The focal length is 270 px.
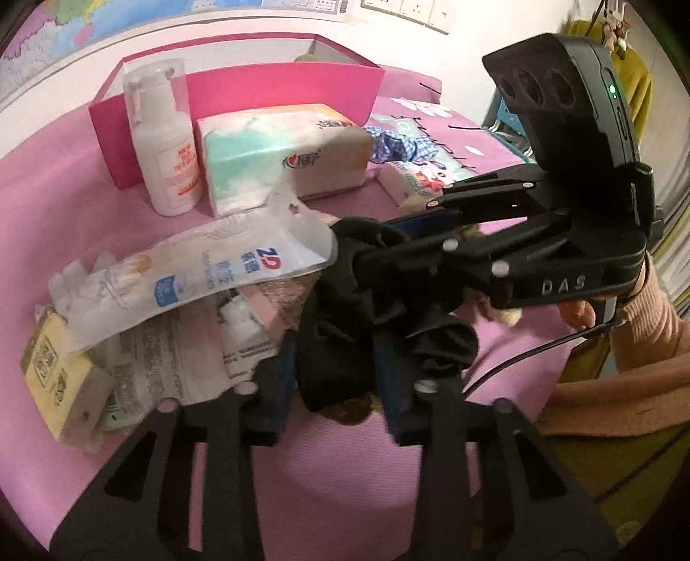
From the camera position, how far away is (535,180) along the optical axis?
0.335ft

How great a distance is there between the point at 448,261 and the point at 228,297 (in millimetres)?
102

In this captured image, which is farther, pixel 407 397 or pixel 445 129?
pixel 445 129

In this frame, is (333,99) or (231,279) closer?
(231,279)

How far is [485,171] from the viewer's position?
0.907 ft

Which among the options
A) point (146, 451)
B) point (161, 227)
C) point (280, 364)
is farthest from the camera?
point (161, 227)

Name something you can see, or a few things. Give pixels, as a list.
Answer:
- yellow carton (56, 380)
- peach sleeve (647, 328)

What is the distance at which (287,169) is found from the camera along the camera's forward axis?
0.510 ft

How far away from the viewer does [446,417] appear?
0.199 ft

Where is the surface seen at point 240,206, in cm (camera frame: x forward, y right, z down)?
(16.1, -6.2, -4.4)

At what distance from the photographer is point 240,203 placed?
160mm

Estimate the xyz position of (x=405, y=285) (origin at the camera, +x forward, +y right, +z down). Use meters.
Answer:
(0.096, 0.026, 0.005)

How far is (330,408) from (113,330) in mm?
102

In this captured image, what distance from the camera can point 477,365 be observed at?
0.135m

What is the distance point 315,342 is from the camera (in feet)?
0.342

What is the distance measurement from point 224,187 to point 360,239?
0.091 metres

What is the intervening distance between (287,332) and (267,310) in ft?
0.053

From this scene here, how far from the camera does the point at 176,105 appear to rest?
0.359 feet
